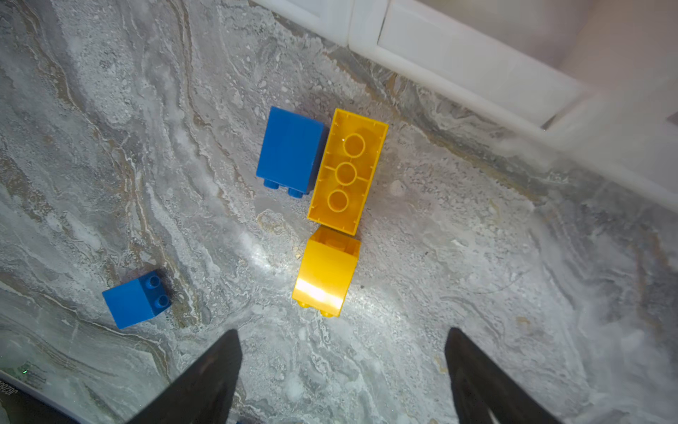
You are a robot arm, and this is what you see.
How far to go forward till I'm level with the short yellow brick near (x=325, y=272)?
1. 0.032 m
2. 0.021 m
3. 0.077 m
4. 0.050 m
4
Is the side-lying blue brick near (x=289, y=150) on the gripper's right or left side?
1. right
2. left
2
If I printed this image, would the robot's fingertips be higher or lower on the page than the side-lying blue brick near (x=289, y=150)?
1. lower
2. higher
1
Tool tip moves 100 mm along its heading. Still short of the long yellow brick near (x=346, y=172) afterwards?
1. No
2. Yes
1
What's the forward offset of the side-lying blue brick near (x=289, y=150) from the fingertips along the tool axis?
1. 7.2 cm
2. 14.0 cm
1
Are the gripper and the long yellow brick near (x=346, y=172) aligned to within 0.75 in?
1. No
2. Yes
1
